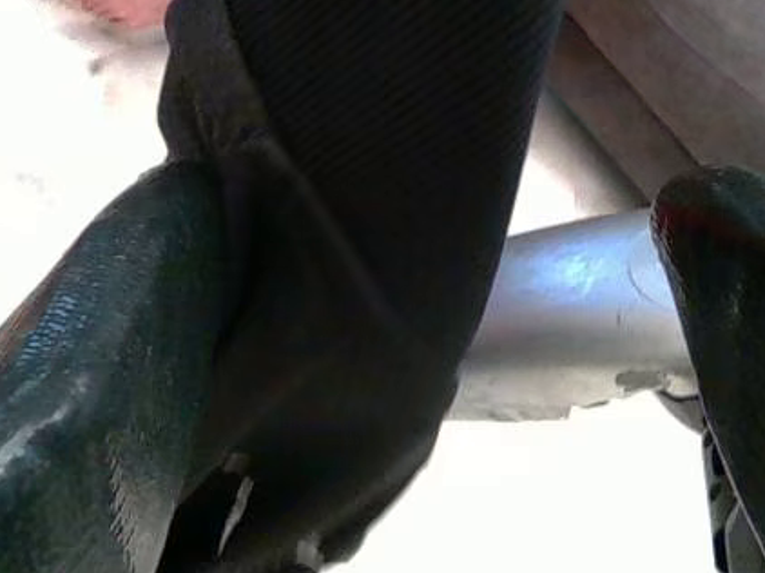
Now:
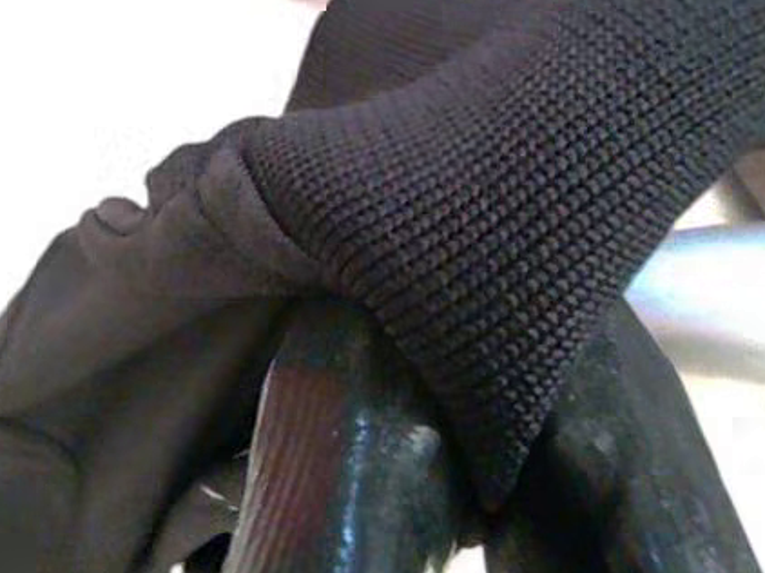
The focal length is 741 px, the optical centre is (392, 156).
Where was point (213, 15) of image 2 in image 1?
[79, 68]
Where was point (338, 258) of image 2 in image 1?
on the gripper
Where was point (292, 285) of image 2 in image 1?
on the gripper
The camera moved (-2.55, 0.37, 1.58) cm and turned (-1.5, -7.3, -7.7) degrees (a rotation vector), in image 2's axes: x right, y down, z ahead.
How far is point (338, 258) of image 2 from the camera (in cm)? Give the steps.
In image 1: it moves with the camera, so can't triangulate
Depth by eye ≈ 6.3 cm
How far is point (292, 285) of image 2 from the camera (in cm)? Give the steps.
In image 1: it moves with the camera, so can't triangulate
Depth by eye ≈ 7.4 cm
